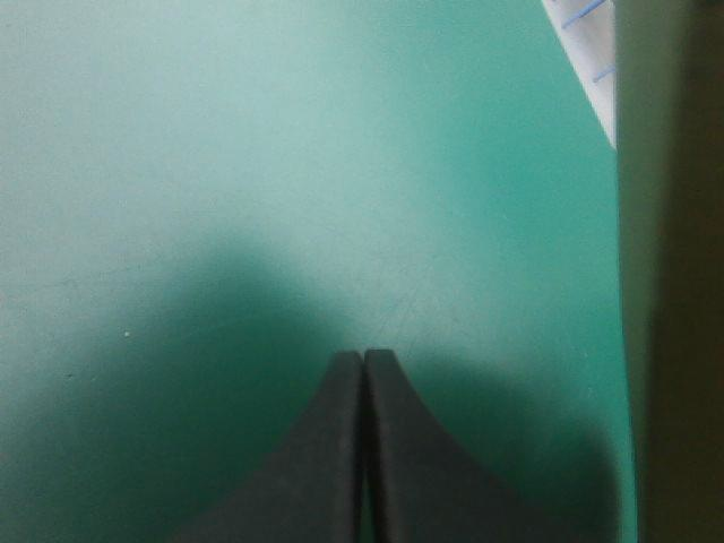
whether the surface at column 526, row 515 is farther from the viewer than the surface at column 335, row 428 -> no
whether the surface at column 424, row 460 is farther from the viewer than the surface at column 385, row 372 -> no
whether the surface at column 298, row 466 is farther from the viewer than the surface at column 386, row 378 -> no
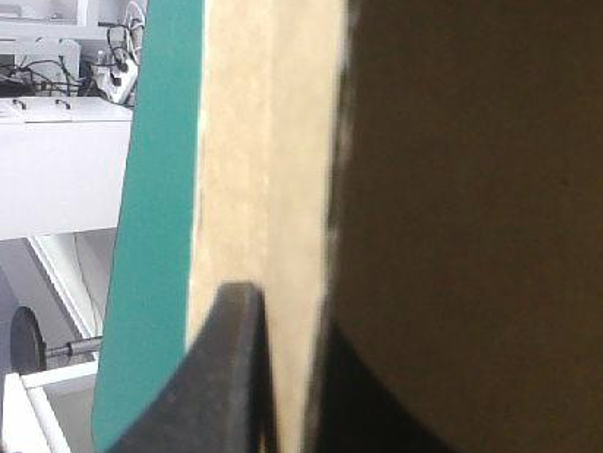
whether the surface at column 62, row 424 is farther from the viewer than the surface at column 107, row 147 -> no
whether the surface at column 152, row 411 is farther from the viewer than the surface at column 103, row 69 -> no
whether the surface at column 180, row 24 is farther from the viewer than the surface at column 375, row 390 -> yes
